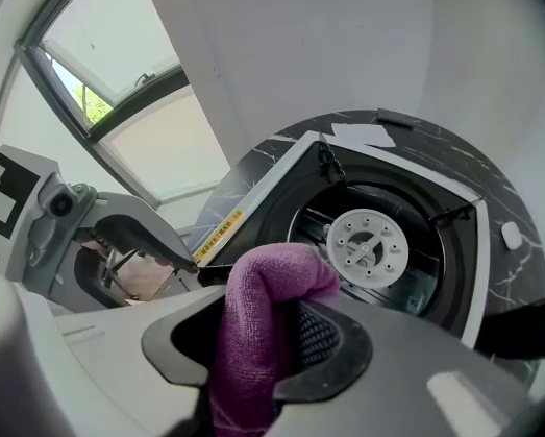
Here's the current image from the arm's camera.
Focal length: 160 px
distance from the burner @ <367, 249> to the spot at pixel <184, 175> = 130.6 centimeters.
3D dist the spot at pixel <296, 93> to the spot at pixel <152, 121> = 84.6 centimeters.
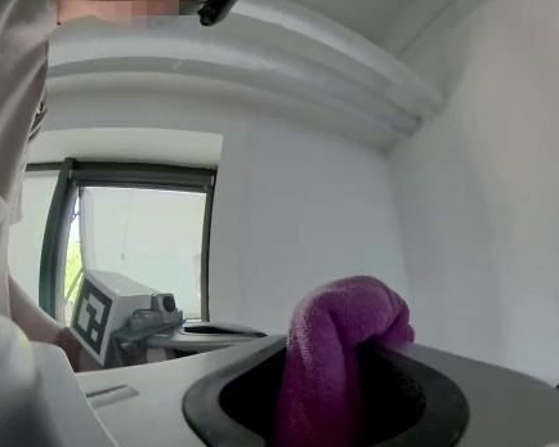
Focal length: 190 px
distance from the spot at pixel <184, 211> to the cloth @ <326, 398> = 117.7 centimeters.
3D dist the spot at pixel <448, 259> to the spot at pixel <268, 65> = 118.7 centimeters.
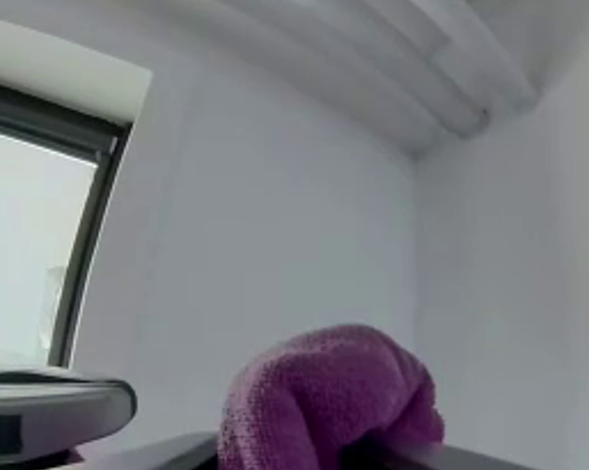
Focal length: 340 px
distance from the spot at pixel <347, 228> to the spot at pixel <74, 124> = 84.9 centimeters.
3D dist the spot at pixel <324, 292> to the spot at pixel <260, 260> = 21.9 centimeters.
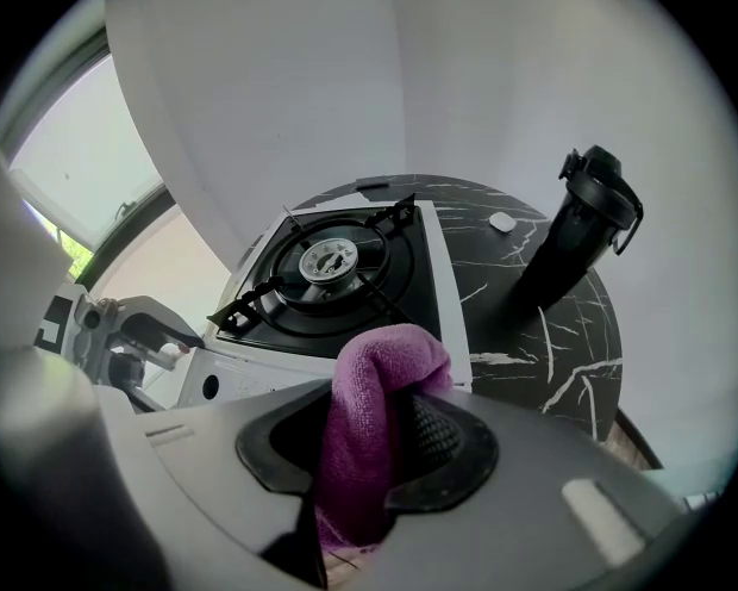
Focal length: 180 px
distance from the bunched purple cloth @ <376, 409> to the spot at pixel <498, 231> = 40.4 centimeters.
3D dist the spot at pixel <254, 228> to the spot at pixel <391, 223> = 63.6 centimeters.
